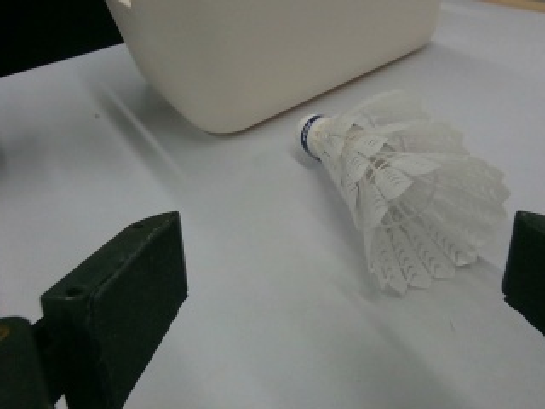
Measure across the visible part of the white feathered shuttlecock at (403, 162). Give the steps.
Physical size ≈ 8.9 cm
Edges: (369, 99), (459, 266)
Size in the image = sqrt((459 - 369)^2 + (266 - 99)^2) = 190 px
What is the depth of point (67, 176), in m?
0.251
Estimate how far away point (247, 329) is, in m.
0.156
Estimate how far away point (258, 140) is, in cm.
25.9
